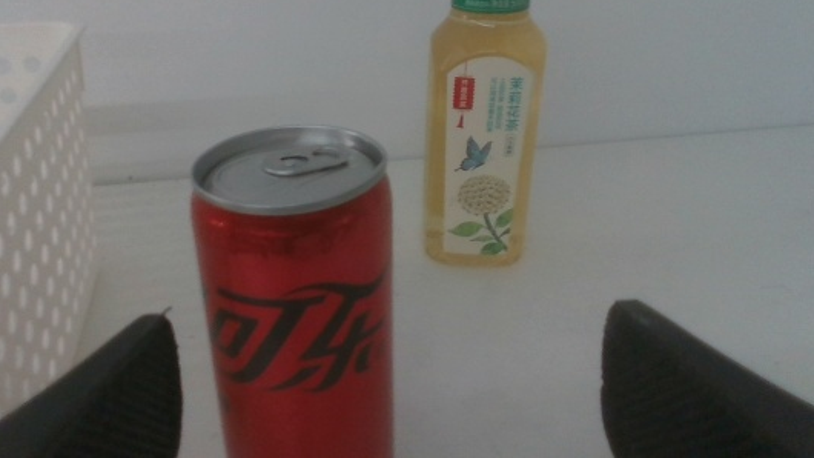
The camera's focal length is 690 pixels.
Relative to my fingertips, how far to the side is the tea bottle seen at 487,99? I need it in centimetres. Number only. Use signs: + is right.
5.8
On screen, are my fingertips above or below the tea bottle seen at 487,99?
below
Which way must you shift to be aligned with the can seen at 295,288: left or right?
left
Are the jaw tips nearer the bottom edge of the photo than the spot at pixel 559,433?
no
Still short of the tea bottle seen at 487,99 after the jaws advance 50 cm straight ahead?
no
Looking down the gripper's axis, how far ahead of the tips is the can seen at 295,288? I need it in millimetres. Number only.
53
